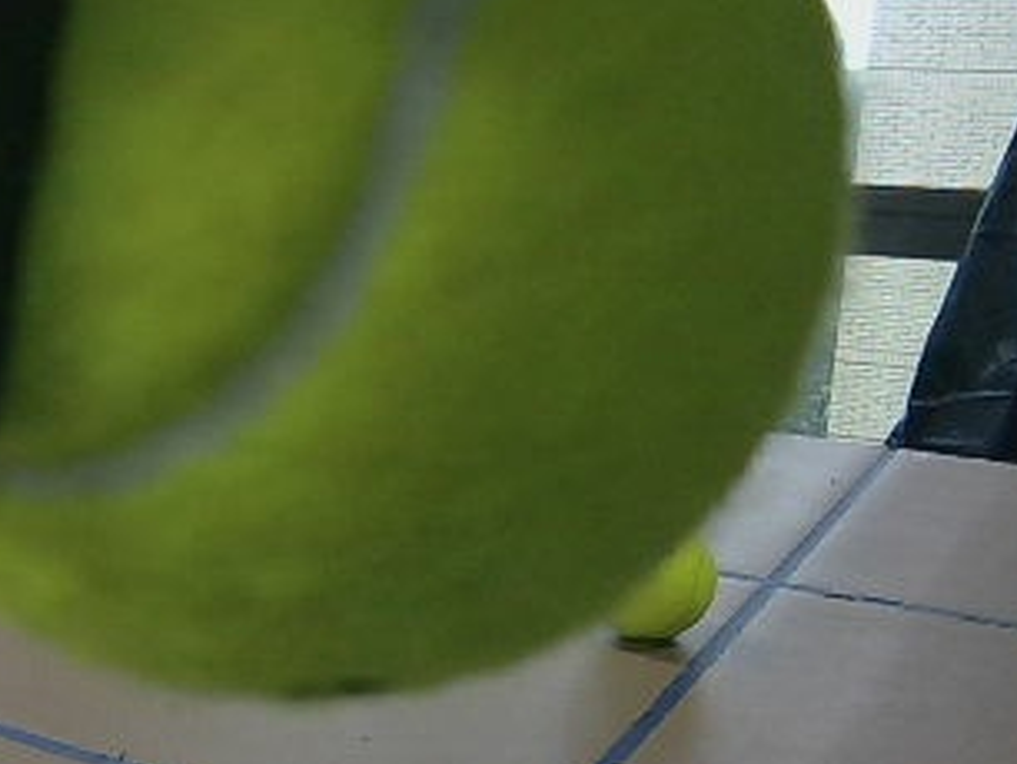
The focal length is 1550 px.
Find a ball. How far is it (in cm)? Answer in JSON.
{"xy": [433, 234], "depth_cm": 10.0}
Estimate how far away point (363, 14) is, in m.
0.10
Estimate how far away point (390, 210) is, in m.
0.10
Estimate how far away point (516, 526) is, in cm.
10.9
